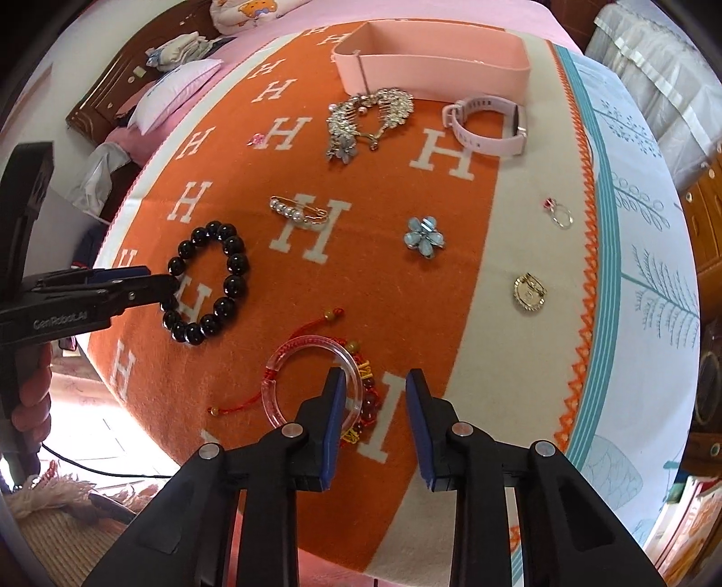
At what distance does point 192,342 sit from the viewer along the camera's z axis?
156 millimetres

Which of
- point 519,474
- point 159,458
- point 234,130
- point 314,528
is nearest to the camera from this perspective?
point 519,474

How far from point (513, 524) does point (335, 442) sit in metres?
0.11

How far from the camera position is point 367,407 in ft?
0.44

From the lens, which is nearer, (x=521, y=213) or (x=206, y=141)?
(x=521, y=213)

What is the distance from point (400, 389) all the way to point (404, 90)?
23.7 cm

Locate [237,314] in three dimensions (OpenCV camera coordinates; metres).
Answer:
(-0.087, 0.002, 0.163)

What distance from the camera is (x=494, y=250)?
144 millimetres

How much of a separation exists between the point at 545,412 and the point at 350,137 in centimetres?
22.4

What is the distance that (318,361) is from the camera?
145 millimetres

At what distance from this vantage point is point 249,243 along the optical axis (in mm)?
176

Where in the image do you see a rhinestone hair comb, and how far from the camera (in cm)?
(370, 118), 19.1 cm

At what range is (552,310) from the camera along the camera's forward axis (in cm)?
13.0

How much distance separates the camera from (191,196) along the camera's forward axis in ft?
0.69

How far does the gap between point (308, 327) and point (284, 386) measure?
0.120ft

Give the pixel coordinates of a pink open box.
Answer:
[429,59]

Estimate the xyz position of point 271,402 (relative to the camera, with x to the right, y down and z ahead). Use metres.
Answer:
(-0.057, 0.052, 0.142)

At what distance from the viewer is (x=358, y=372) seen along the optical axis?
0.14 metres
